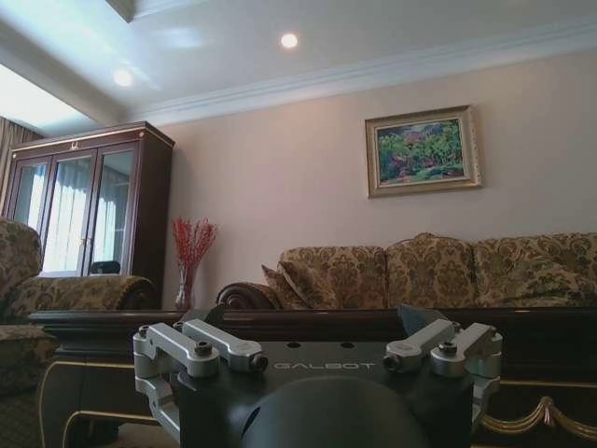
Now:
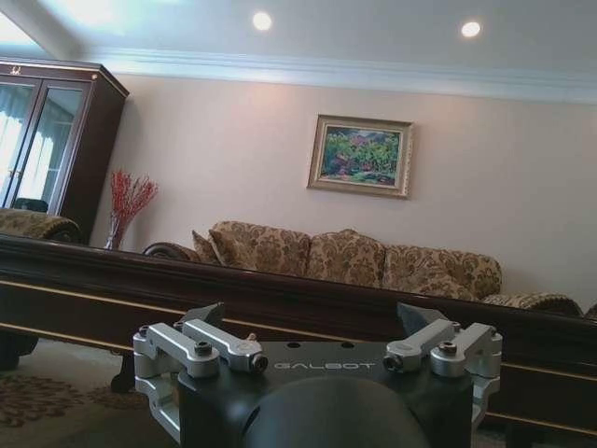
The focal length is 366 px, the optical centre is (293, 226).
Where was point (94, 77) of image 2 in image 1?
[141, 134]
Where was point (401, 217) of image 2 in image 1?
[480, 208]
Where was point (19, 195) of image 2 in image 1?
[93, 260]
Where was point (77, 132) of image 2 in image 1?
[135, 189]
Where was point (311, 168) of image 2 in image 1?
[368, 177]
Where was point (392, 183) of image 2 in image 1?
[461, 174]
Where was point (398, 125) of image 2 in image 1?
[454, 111]
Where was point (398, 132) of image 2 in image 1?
[456, 118]
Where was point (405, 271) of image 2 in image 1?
[501, 267]
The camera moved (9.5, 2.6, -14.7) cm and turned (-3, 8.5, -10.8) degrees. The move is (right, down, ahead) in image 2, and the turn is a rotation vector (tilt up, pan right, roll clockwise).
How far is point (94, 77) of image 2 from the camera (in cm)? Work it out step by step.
Same point in image 1: (141, 134)
Lens distortion: small
With the camera's turn undone = (141, 134) rotated by (3, -8.5, 10.8) degrees = (94, 71)
Shift in y = 71 - 77 = -6 px, too small to triangulate
Estimated depth: about 295.3 cm
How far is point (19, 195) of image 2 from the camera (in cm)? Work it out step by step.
Same point in image 1: (93, 260)
Lens distortion: small
With the camera's turn undone = (93, 260) rotated by (3, -8.5, 10.8) degrees = (15, 196)
Shift in x = 15 - 19 = -4 px, too small to triangulate
Estimated depth: about 286.9 cm
